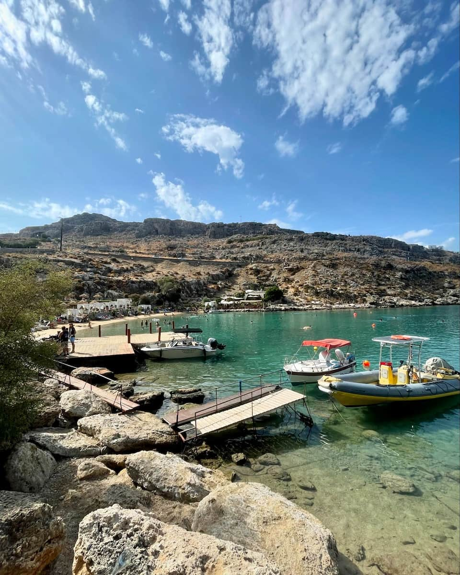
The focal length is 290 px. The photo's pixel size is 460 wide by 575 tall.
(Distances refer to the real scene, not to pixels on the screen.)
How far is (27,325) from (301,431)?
11317 millimetres

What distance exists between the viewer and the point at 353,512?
320 inches

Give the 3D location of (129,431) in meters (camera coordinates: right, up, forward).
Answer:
(-3.35, -4.82, 9.77)

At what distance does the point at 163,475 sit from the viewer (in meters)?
7.09

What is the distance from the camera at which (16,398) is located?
24.0 ft

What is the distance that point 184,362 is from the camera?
26.0 metres

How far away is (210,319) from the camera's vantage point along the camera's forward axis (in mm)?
60781

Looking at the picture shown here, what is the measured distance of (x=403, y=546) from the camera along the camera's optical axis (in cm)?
716

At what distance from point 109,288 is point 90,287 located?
5.92m

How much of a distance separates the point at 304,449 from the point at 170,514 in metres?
6.86

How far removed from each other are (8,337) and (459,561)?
11877mm

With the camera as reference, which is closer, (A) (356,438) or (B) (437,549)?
(B) (437,549)

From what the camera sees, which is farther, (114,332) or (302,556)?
(114,332)

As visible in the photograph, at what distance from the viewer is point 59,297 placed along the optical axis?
14.2 m

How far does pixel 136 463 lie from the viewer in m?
7.34

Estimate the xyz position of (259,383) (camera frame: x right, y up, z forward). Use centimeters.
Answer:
(200, -640, 1952)

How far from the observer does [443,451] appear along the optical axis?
11.6 meters

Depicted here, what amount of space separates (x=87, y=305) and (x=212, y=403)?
46651 mm

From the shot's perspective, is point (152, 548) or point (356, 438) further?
point (356, 438)

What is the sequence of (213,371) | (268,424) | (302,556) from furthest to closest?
(213,371) → (268,424) → (302,556)

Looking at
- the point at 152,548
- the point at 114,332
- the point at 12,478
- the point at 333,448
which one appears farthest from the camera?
the point at 114,332

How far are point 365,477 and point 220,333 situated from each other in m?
33.7

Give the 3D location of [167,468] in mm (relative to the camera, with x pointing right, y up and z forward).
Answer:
(-1554, -4508, 7277)
